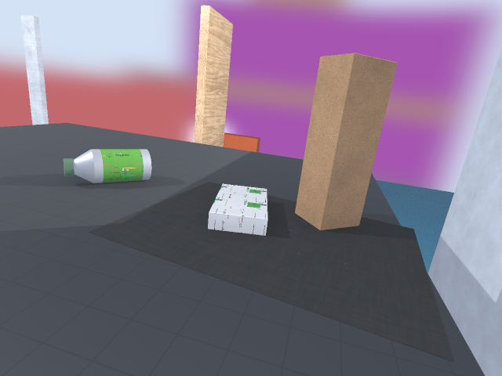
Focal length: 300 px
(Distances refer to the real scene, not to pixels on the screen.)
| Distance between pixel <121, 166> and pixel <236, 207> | 24.4 cm |
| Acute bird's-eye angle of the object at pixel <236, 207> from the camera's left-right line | 88 degrees |
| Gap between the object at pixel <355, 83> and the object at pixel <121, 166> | 28.0 cm |
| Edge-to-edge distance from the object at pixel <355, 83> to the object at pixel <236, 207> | 5.0 cm |
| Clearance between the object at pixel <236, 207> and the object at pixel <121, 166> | 14.4 cm |
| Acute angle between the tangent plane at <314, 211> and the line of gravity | 0 degrees |
